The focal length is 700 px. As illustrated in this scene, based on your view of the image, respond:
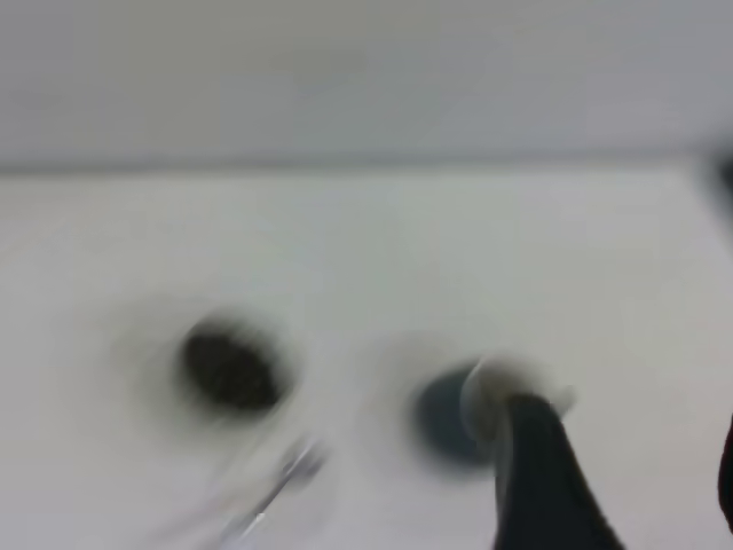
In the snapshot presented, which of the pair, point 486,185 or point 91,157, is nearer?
point 91,157

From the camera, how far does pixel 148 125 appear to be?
62.2 cm

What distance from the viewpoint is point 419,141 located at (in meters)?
0.739

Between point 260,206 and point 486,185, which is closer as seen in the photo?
point 260,206

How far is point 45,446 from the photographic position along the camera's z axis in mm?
482

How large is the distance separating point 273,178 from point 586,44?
0.319m

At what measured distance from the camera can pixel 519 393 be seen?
1.872ft

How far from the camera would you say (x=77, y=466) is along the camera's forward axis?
1.591 feet

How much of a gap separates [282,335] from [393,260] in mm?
139

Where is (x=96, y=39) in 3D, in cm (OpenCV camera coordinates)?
(-20.7, -18.2, 52.9)

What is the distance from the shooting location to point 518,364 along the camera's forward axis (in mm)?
668

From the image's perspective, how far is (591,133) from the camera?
81.2 centimetres

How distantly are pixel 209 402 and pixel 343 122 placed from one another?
315 mm

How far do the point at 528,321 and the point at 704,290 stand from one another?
10.44 inches

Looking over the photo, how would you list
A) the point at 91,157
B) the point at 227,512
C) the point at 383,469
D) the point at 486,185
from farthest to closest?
1. the point at 486,185
2. the point at 91,157
3. the point at 383,469
4. the point at 227,512

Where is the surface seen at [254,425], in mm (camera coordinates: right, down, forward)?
(-92, 110, 542)

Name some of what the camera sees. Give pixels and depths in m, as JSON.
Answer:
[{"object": "grey cup", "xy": [446, 411], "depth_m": 0.613}]

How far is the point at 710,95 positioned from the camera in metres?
0.800
